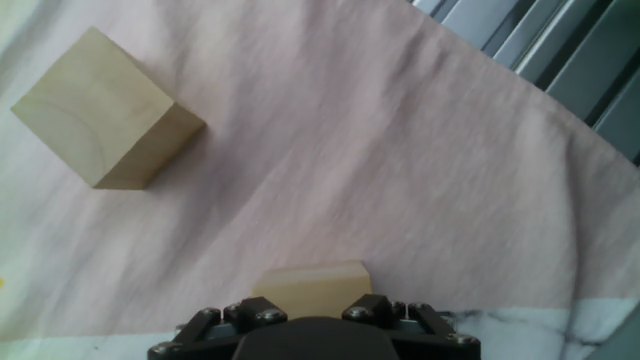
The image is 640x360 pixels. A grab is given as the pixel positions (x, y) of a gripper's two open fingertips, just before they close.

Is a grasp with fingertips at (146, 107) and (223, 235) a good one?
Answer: No

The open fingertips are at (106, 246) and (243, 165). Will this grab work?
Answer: No

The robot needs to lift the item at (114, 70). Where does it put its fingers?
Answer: [[54, 161], [190, 79]]

